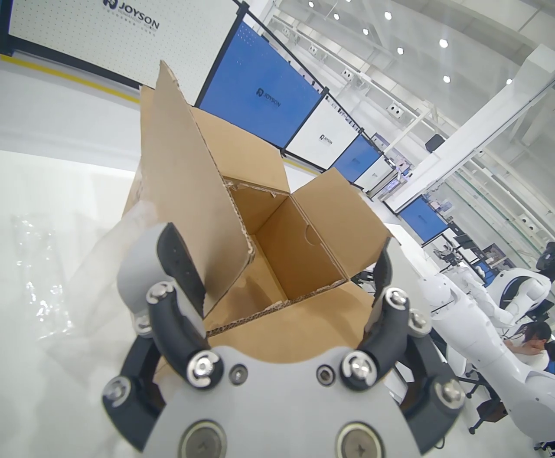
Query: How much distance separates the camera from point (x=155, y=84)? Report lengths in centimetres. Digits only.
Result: 179.9
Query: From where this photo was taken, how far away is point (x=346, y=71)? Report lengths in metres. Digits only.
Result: 6.528
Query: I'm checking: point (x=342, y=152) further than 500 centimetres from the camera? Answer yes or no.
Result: No
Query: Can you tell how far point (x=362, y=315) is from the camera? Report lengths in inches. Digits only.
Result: 11.5
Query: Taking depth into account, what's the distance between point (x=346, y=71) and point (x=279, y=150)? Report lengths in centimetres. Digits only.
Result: 557.5
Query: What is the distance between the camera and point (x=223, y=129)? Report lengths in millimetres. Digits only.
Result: 376
